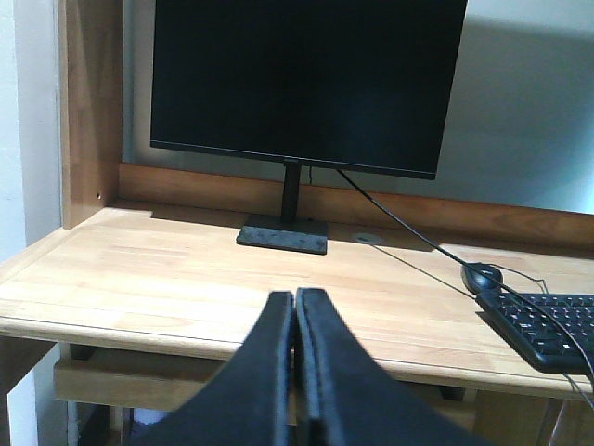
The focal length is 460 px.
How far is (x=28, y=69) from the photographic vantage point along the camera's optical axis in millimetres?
771

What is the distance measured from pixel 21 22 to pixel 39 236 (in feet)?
1.214

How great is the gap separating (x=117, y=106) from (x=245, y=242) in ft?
1.384

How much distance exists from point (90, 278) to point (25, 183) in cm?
26.9

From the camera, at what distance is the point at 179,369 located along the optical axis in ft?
1.926

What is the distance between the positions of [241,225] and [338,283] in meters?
0.302

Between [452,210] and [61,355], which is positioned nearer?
[61,355]

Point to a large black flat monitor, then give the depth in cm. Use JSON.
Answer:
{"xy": [306, 78], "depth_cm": 85.8}

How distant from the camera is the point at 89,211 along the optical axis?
0.903 m

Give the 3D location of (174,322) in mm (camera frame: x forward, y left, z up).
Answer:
(581, 158, -144)

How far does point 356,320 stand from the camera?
25.24 inches

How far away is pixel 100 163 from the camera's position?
0.932m

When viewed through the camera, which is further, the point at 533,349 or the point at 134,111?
the point at 134,111

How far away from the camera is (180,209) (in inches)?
40.09

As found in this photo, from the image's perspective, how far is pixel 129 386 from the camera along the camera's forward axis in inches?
22.87

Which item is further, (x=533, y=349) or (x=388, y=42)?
(x=388, y=42)

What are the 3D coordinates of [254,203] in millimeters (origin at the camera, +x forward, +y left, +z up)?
(1044, 104, 11)

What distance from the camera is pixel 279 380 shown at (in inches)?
2.92
